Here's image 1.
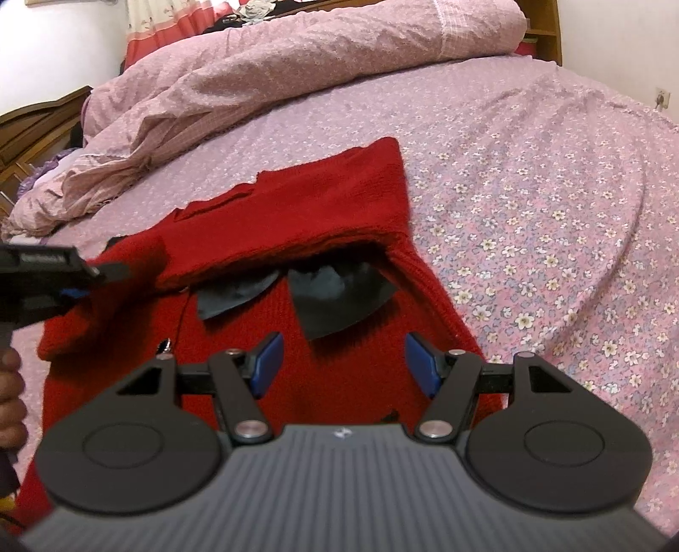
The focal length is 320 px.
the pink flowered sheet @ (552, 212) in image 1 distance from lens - 8.4 inches
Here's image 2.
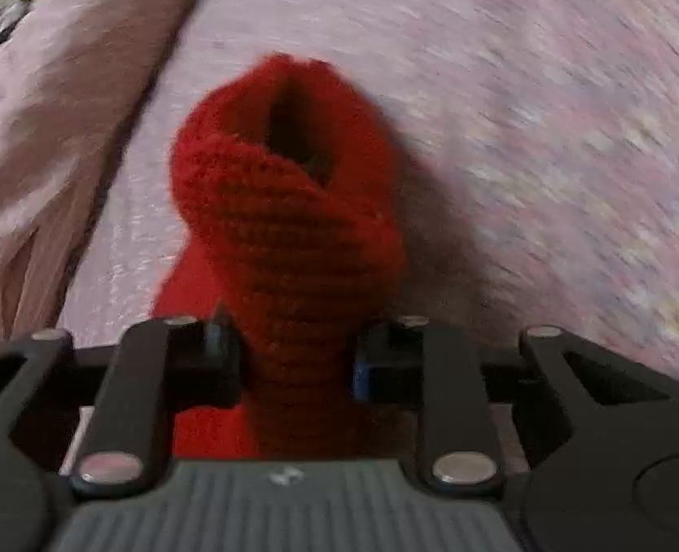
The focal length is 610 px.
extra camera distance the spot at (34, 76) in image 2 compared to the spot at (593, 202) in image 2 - 17.2 inches
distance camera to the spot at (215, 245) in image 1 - 11.0 inches
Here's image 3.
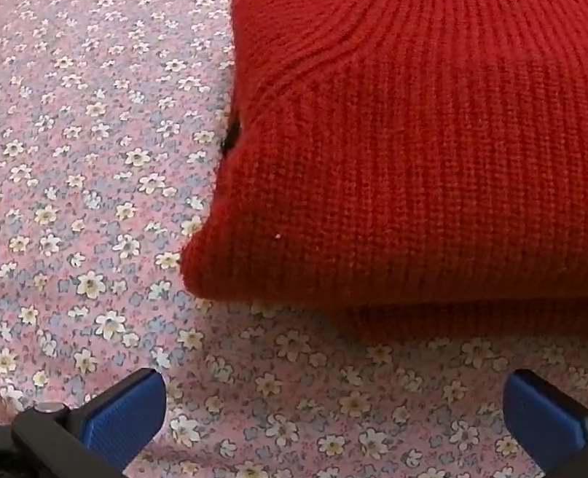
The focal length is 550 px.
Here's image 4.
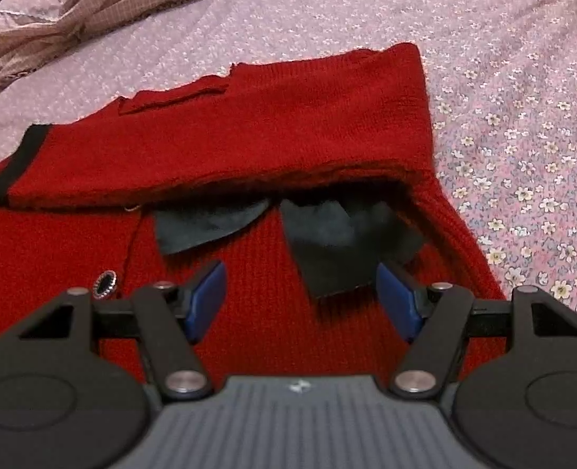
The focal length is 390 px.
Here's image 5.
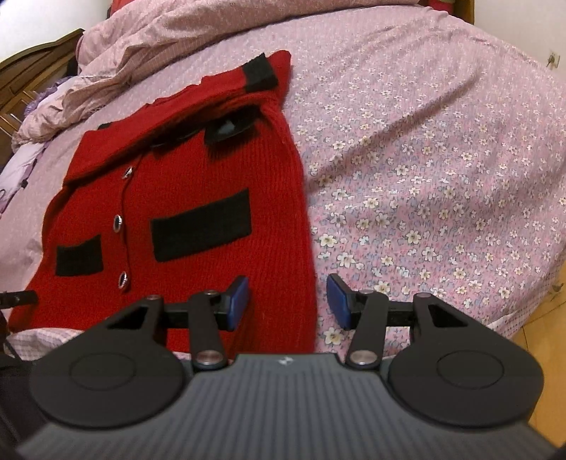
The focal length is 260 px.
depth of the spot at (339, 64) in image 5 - 12.8 inches
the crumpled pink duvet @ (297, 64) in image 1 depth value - 23.0 inches
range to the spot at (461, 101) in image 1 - 16.5 inches
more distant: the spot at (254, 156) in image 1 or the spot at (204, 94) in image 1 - the spot at (204, 94) in image 1
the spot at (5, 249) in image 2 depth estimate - 24.8 inches
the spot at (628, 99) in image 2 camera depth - 5.7 inches
